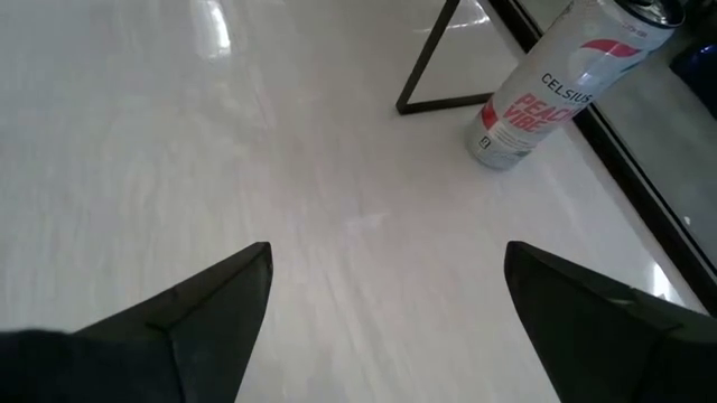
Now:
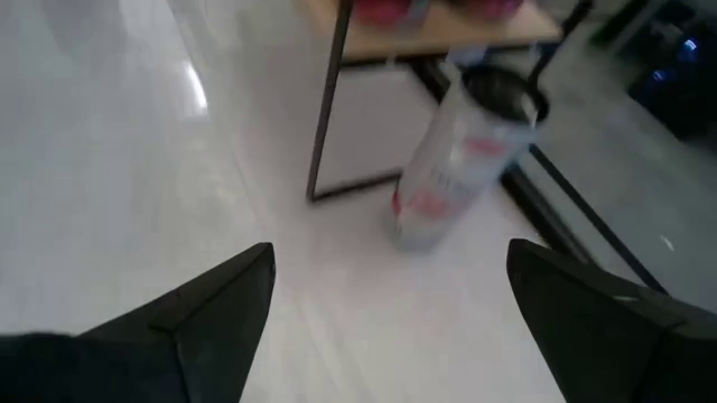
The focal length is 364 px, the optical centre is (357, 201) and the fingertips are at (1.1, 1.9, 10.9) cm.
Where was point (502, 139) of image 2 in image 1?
[638, 37]
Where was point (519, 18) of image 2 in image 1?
out of view
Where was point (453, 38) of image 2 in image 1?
out of view
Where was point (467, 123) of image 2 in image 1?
[599, 23]
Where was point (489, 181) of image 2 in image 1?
[602, 89]
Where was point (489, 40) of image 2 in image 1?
out of view
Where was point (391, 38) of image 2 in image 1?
out of view
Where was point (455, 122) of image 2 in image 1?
[584, 23]
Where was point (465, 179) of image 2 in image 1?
[581, 84]
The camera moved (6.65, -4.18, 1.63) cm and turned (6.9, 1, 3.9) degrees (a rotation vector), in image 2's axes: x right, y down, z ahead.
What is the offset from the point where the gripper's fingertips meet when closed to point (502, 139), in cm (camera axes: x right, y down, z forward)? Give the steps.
Same point in image 1: (638, 37)
Lens distortion: small
Without the rotation = (638, 37) rotated by (-6.9, -1, -3.9) degrees = (606, 72)
Shift in x = 606 − 502 = 104 px
Pixels from centre = 606 − 357 = 249 px
Depth = (focal length × move right − pixels from centre × move ahead) / shift = (364 × 6.65 − 249 × 1.63) / 104 = (2420.6 − 405.87) / 104 = 2014.73 / 104 = 19.4 cm
Right of the camera = (x − centre x) × depth / focal length = (502 − 357) × 19.4 / 364 = 7.7 cm
Down from the camera = (y − centre y) × depth / focal length = (139 − 201) × 19.4 / 364 = -3.3 cm
Offset = (right, down, depth) − fingertips = (7.7, -3.3, 19.4) − (1.1, 1.9, 10.9) = (6.6, -5.2, 8.5) cm
Is that point where the fingertips would close? no
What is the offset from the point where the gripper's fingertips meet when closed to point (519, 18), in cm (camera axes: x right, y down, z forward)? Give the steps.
Same point in image 1: out of view, so can't triangulate
Depth by eye ≈ 27.4 cm
Right of the camera ≈ 12.3 cm
Down from the camera ≈ -13.9 cm
Offset = (right, down, depth) − fingertips = (12.3, -13.9, 27.4) − (1.1, 1.9, 10.9) = (11.2, -15.8, 16.5) cm
Is that point where the fingertips would close? no
